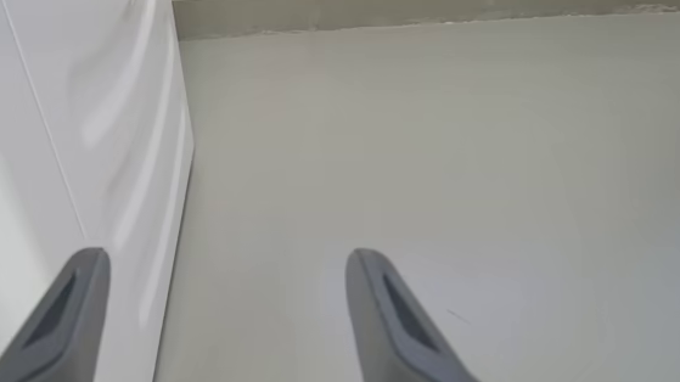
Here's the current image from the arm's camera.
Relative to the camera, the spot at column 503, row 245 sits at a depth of 64.1 cm.
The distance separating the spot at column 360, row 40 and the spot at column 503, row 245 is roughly 43.8 cm.
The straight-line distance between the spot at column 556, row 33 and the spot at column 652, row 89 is 16.6 cm.
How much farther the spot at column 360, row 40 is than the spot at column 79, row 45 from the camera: 61.3 cm.
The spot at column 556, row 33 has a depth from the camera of 95.2 cm.
